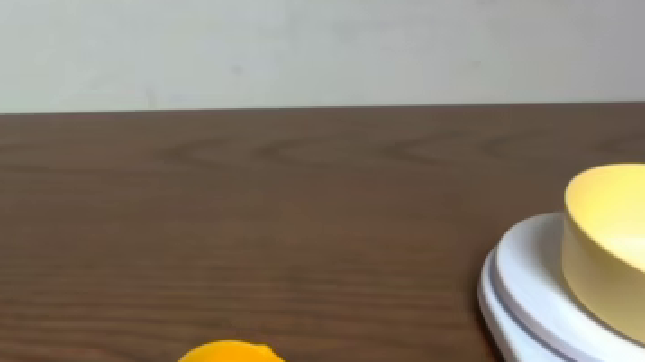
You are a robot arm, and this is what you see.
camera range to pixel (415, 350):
33.5 centimeters
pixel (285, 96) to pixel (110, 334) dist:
35.4 centimeters
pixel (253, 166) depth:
50.8 centimeters
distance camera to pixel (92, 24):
54.5 centimeters
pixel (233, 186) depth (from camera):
47.5 centimeters
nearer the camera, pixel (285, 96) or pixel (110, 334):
pixel (110, 334)
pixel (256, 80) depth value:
60.2 centimeters
